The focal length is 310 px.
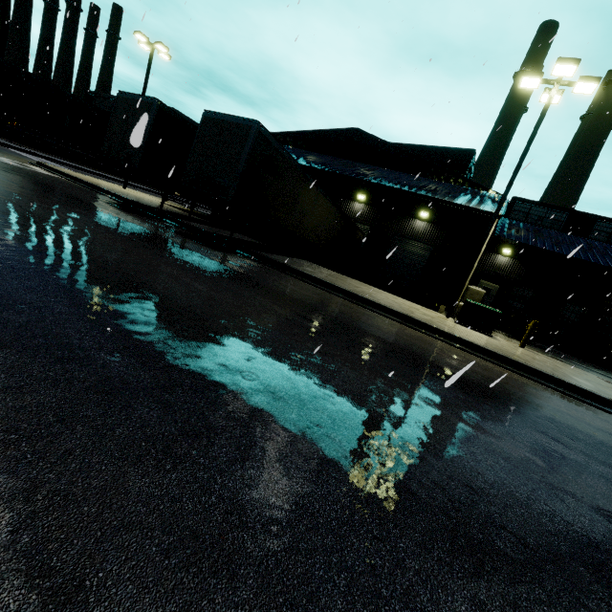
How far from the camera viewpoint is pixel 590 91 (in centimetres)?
1127

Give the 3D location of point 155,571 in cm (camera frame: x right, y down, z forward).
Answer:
(-68, 119, 137)

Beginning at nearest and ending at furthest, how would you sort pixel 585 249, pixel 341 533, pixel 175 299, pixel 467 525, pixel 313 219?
pixel 341 533, pixel 467 525, pixel 175 299, pixel 313 219, pixel 585 249

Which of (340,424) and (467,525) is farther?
(340,424)

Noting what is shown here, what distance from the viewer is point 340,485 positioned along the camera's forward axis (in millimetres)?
2254

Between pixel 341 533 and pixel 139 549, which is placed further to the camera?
pixel 341 533

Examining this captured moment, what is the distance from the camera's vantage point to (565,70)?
10.7 m

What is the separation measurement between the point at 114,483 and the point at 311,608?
1.20m

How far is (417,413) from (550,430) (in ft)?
9.29

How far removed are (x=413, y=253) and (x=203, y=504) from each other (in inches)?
927

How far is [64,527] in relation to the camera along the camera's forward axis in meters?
1.42

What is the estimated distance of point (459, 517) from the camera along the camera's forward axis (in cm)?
235

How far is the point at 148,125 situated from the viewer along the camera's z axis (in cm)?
1227

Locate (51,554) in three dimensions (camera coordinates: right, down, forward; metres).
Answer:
(-1.09, 1.06, 1.31)

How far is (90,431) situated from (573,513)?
4.23 metres

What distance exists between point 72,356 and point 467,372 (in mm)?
6935

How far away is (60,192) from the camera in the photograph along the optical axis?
38.3 feet

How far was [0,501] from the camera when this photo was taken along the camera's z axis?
1.43 meters

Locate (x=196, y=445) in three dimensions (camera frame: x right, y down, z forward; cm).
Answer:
(-77, 98, 215)

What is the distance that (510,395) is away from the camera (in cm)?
611

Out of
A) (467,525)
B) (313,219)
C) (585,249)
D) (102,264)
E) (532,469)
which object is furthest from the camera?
(585,249)

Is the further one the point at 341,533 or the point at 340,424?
the point at 340,424

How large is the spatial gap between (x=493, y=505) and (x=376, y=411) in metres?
1.31
